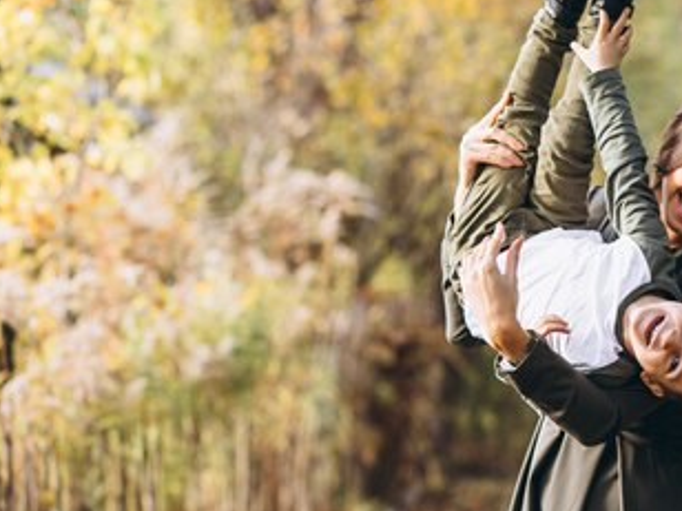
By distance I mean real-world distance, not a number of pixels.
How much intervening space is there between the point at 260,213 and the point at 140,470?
233cm

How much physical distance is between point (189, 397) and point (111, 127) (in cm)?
125

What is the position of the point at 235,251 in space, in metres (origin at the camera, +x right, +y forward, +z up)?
(-0.53, 7.27, 0.02)

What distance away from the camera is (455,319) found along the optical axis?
301 cm

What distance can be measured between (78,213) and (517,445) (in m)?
5.97

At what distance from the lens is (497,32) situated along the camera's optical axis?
925 centimetres

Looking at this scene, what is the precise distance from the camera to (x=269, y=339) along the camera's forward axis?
6647 mm

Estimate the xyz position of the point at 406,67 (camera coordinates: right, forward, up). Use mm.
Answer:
(409, 8898, 1176)

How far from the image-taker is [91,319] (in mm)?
4818

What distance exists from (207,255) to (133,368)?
132cm

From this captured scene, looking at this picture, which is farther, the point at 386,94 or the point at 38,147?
the point at 386,94

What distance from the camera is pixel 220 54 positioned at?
8.48 metres

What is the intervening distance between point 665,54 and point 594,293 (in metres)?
10.4

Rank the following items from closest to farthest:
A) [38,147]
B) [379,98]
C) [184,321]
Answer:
[38,147] < [184,321] < [379,98]

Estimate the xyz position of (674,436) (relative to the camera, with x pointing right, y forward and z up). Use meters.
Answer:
(0.67, 2.83, -0.37)

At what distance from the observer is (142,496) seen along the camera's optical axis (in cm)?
525

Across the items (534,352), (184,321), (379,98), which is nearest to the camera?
(534,352)

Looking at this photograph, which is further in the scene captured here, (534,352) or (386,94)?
(386,94)

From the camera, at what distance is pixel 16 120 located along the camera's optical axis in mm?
5125

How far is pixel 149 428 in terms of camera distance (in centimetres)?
534

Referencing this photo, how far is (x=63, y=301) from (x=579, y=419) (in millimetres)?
2501

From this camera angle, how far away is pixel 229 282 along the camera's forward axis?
6540 mm

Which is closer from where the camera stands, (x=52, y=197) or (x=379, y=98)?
(x=52, y=197)
